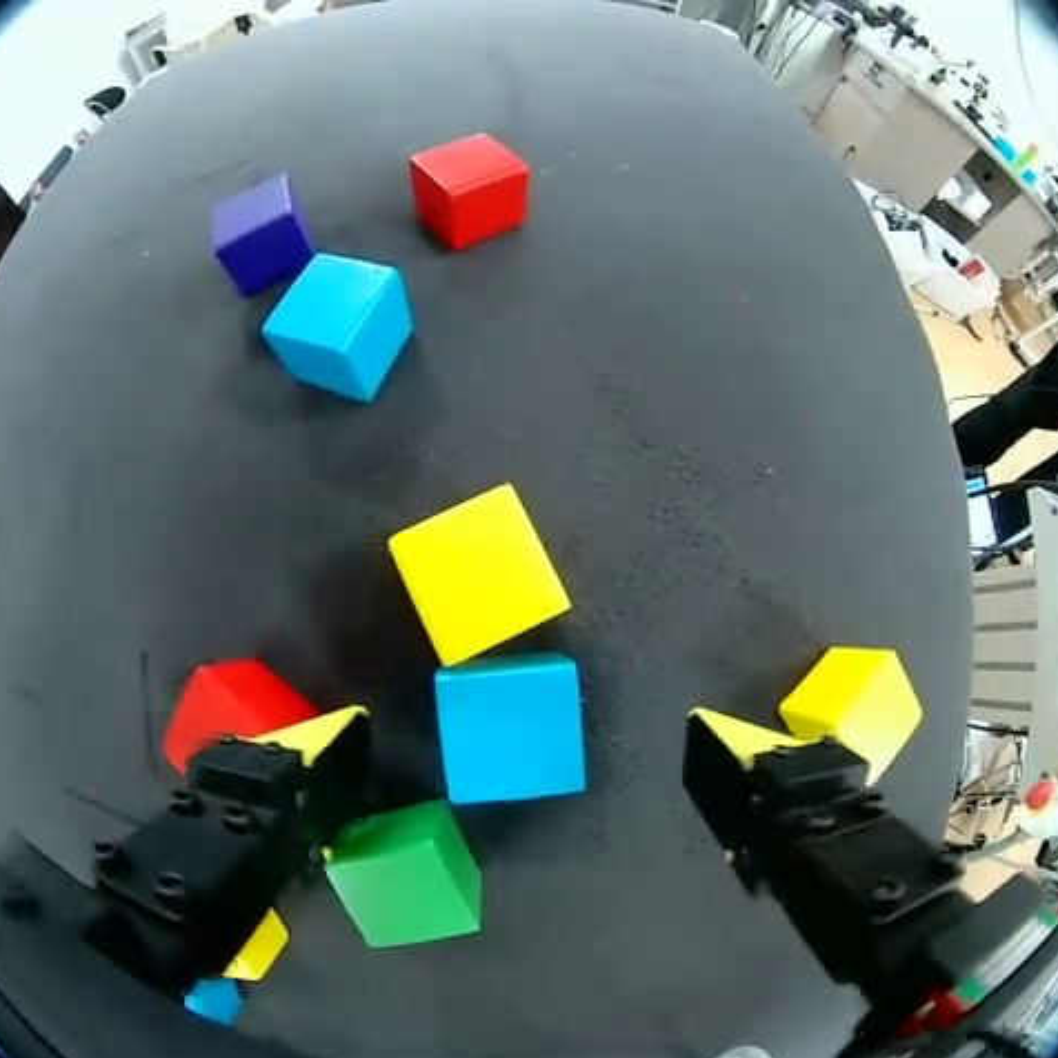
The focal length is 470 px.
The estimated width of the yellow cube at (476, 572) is 3.0cm.
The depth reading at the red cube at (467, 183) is 11.6cm.
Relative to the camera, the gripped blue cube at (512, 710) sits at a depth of 9.5cm.
